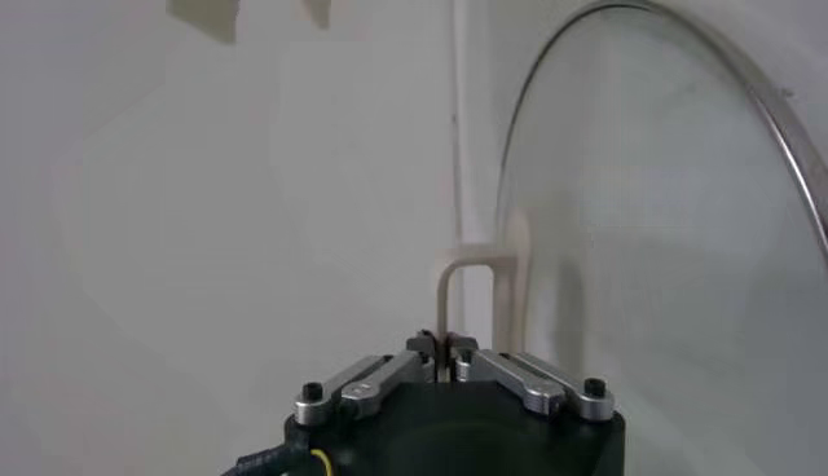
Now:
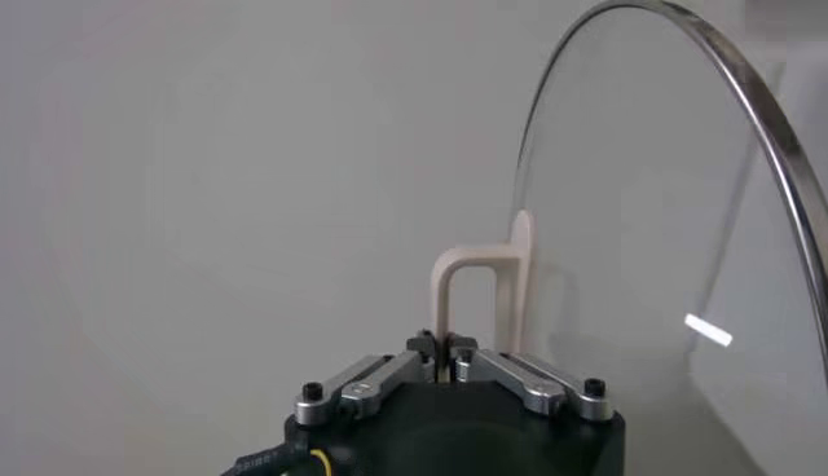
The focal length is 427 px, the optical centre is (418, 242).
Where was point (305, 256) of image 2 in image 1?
[50, 325]
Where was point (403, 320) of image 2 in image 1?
[172, 374]
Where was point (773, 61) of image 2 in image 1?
[445, 77]
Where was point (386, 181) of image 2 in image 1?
[120, 233]
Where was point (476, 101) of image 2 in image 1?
[192, 144]
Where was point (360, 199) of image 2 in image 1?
[97, 256]
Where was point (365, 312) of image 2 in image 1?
[129, 373]
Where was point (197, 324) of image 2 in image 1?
out of view
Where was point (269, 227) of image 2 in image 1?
[0, 300]
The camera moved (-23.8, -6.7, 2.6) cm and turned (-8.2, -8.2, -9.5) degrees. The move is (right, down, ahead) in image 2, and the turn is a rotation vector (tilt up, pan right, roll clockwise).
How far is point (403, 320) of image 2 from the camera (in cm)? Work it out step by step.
Same point in image 1: (172, 374)
Lens distortion: small
With the camera's turn undone = (172, 374) rotated by (8.2, 8.2, 9.5) degrees = (241, 270)
Parallax in x = 241 - 403 = -162 px
Pixels from centre = 241 - 418 = -177 px
Depth = (focal length × move right - pixels from centre × move ahead) / parallax = (427 × (-23.8) - (-177) × 2.6) / (-162) = (-10162.6 - (-460.2)) / (-162) = -9702.4 / (-162) = 59.9 cm
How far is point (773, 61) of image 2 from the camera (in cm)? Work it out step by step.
Same point in image 1: (445, 77)
Lens distortion: small
With the camera's turn undone = (445, 77) rotated by (8.2, 8.2, 9.5) degrees = (546, 10)
Parallax in x = 546 - 773 = -227 px
Pixels from centre = 546 - 418 = 128 px
Depth = (focal length × move right - pixels from centre × move ahead) / parallax = (427 × (-23.8) - 128 × 2.6) / (-227) = (-10162.6 - 332.8) / (-227) = -10495.4 / (-227) = 46.2 cm
